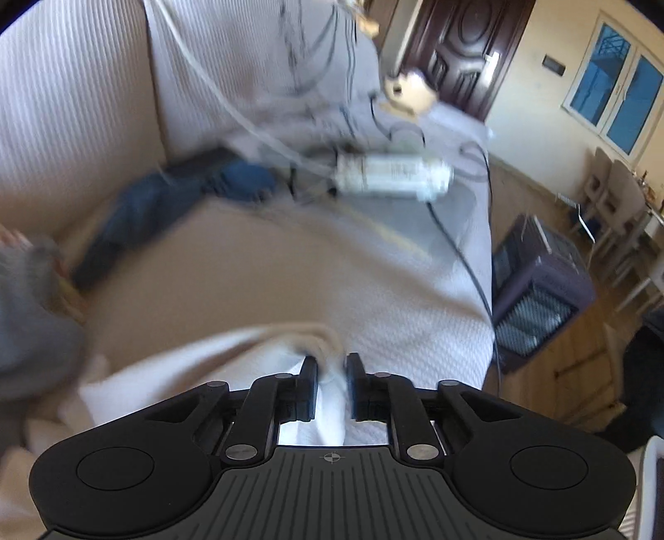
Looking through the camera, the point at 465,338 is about 14.5 in away.
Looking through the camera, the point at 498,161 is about 106.1 in away.
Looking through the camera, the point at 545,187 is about 101.3 in away.
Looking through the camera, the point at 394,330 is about 13.7 in away.
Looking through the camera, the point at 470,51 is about 88.6 in away.
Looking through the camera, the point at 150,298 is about 12.3 in away.
